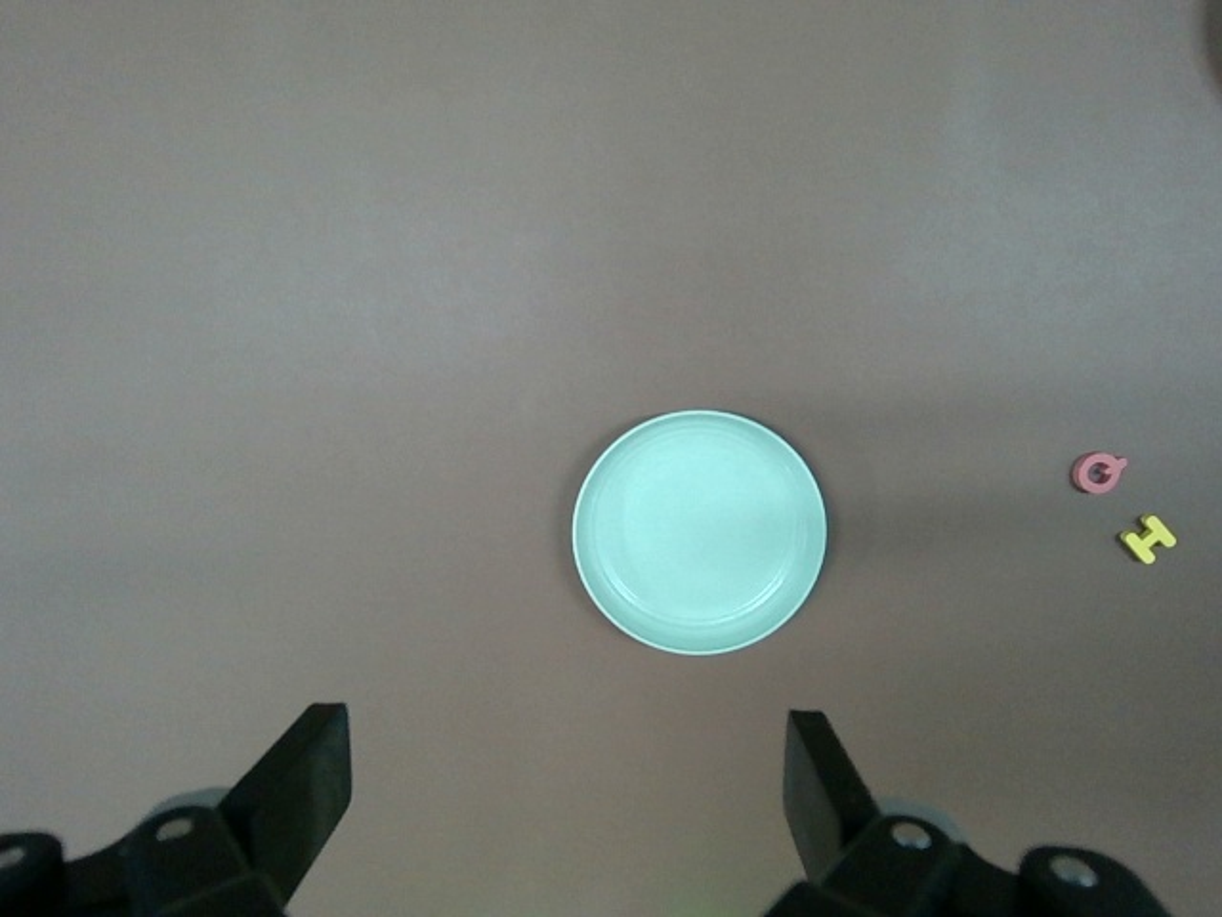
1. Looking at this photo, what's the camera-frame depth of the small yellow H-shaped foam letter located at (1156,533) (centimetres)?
59.2 centimetres
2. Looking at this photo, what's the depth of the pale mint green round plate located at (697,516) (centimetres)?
60.4 centimetres
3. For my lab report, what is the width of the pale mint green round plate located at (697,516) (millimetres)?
199 millimetres
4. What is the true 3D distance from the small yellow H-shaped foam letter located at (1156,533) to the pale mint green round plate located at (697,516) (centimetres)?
37.0 centimetres
